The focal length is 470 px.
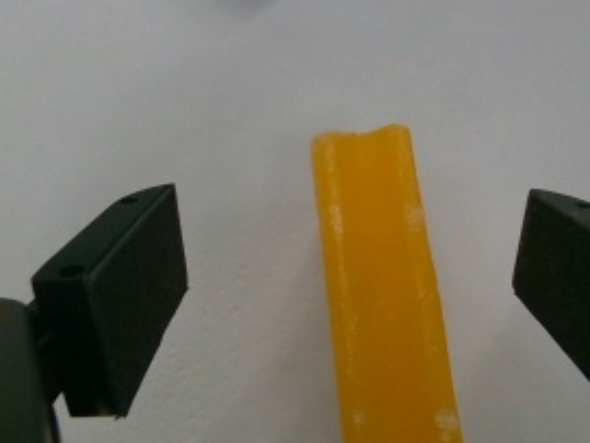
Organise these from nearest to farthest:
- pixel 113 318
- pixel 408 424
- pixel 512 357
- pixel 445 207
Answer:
pixel 113 318
pixel 408 424
pixel 512 357
pixel 445 207

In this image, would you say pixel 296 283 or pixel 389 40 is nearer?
pixel 296 283

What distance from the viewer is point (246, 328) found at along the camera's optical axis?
0.610 feet

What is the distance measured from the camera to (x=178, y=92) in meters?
0.22

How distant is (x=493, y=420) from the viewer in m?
0.17

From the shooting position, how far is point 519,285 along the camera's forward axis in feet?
0.34

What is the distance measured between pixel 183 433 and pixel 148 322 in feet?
0.34

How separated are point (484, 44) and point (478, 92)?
0.085 ft

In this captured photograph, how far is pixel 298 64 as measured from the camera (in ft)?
0.73

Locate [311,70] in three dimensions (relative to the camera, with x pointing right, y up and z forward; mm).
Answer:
(8, 70, 220)

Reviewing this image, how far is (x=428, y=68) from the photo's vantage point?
8.46 inches

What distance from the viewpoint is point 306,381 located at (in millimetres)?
177

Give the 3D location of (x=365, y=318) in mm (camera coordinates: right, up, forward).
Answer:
(19, -26, 125)

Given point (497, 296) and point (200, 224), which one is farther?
point (200, 224)

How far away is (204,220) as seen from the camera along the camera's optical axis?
0.662 feet

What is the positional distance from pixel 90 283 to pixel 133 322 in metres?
0.01

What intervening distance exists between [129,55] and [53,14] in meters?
0.05

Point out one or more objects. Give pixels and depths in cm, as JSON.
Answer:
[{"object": "bar", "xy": [389, 315], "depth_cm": 12.4}]
